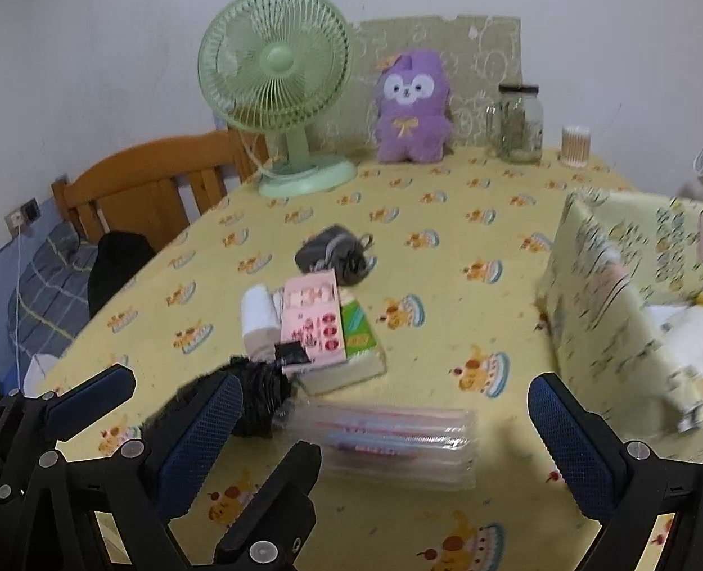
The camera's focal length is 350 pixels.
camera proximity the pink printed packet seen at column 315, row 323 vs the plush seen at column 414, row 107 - The pink printed packet
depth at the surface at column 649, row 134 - 0.49 m
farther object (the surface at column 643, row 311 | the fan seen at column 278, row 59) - The fan seen at column 278, row 59
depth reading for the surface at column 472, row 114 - 0.59 m
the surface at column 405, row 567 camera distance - 0.12 m
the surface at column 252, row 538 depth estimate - 0.07 m
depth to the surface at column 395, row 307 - 0.27 m
